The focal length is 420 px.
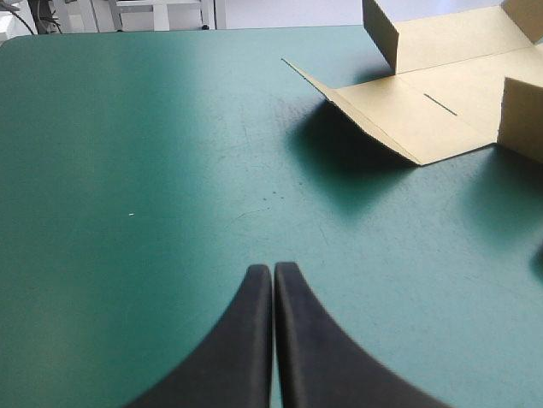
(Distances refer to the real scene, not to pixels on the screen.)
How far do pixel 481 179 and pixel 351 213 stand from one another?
0.148 meters

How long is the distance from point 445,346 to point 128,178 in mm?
313

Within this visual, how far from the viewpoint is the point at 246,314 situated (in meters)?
0.090

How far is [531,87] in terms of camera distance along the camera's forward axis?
419 mm

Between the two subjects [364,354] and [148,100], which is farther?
[148,100]

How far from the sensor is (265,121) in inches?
19.85

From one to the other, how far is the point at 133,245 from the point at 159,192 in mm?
67

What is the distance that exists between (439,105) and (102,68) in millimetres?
464

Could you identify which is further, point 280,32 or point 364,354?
point 280,32

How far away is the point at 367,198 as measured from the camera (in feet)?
1.333

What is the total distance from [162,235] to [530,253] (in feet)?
1.015

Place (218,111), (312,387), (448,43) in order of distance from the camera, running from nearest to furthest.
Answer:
(312,387)
(218,111)
(448,43)

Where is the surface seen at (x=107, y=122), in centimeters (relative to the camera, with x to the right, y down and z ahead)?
(-19.2, -9.5, 49.3)

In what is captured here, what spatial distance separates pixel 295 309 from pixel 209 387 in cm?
3.0

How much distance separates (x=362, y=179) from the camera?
42.8 centimetres

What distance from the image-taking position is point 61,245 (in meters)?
0.354

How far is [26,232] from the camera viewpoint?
0.364m

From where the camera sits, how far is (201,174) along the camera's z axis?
427mm

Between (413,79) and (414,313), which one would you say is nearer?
(414,313)

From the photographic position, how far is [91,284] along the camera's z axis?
0.326 metres

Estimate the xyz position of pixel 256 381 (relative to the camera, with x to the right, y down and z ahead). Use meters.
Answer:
(-0.002, 0.027, 0.067)

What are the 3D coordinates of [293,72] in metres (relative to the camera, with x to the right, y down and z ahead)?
(0.032, -0.191, 0.603)

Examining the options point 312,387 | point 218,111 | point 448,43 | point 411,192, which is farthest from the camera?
point 448,43
